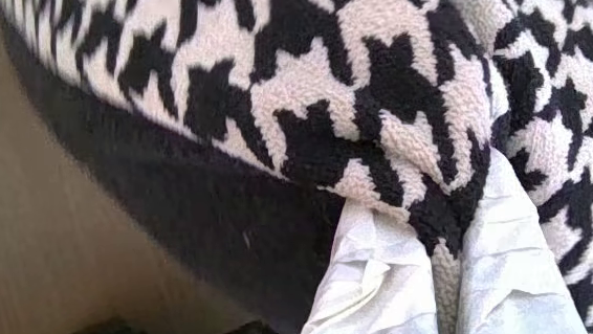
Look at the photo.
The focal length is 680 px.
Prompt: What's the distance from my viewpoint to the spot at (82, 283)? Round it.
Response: 29 in

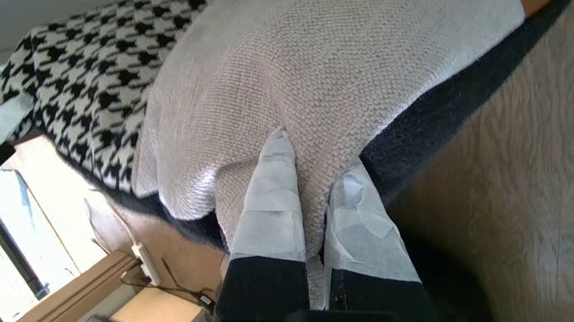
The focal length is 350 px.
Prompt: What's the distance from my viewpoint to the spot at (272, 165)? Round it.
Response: 5 in

